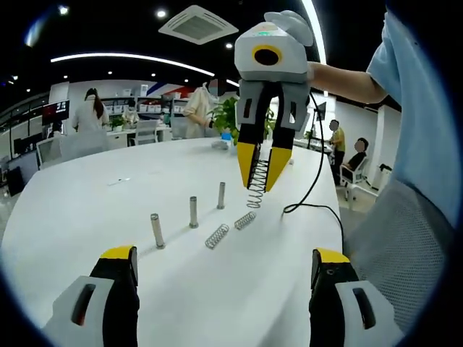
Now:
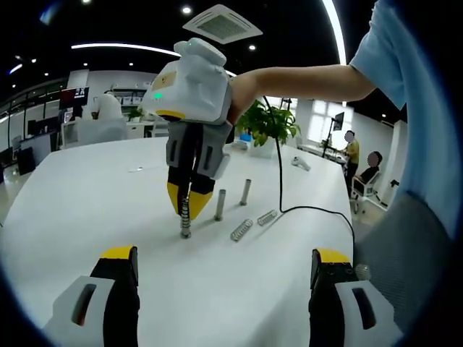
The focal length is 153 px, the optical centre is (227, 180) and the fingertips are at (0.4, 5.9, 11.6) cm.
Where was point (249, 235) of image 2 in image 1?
[225, 240]
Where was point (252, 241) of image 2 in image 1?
[230, 246]
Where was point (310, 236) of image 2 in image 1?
[293, 235]
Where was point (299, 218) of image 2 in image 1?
[281, 217]
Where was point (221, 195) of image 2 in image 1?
[192, 203]
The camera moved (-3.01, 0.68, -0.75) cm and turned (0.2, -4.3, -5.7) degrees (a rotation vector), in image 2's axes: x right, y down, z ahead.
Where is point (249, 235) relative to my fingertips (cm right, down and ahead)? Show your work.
Match in image 1: (225, 240)
Lens distortion: small
Corrected for the turn = (225, 240) rotated by (-0.2, 4.3, 5.7) degrees = (230, 241)
Parallax in x = 230 - 249 = -19 px
Pixels from centre = 230 - 227 = 3 px
Depth = (focal length * move right - pixels from centre * move ahead) / parallax = (153 * (-3.01) - 3 * (-0.75)) / (-19) = (-460.53 - (-2.25)) / (-19) = -458.28 / (-19) = 24.1 cm
Right of the camera ≈ 3.6 cm
Down from the camera ≈ 9.1 cm
From the fingertips = (right, down, depth) - fingertips = (3.6, 9.1, 24.1) - (0.4, 5.9, 11.6) = (3.2, 3.2, 12.5) cm
Between the fingers? no
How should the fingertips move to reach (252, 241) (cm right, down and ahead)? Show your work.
Match in image 1: (230, 246)
Lens distortion: too large to triangulate
Depth by eye ≈ 23.0 cm
Right of the camera ≈ 4.1 cm
Down from the camera ≈ 9.7 cm
From the fingertips = (right, down, depth) - fingertips = (4.1, 9.7, 23.0) - (0.4, 5.9, 11.6) = (3.7, 3.8, 11.4) cm
Between the fingers? no
